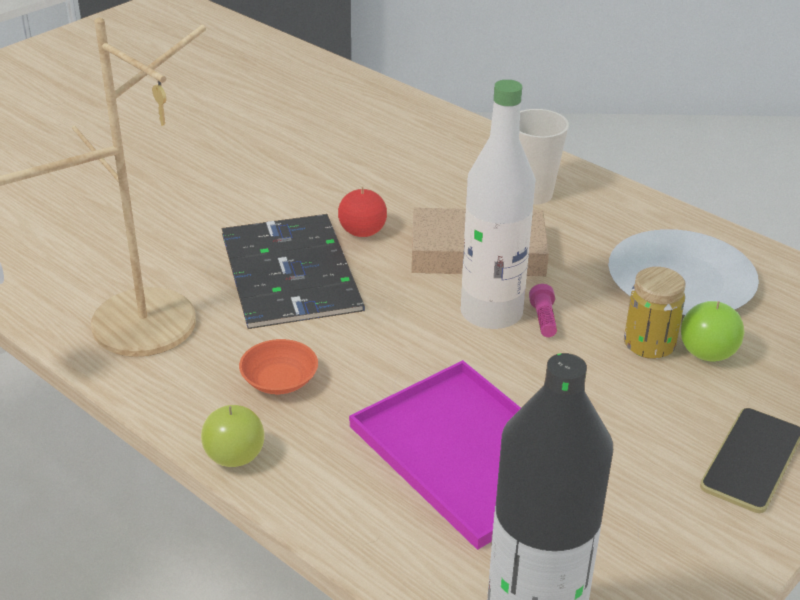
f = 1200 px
Q1. Can you estimate how long the jar is (centimeters)?
A1. 10 cm

Q2. Grasp planning: width of the bottle @ [498, 219] (centimeters)?
A2. 7 cm

Q3. Width of the jar please. (in centimeters)
A3. 6 cm

Q4. How far off is the bottle @ [498, 219] from whoever took this picture (centimeters)?
A4. 133 cm

Q5. How far apart are the bottle @ [498, 219] and the book @ [290, 271] in real space, point to point (centimeters)?
A5. 30 cm

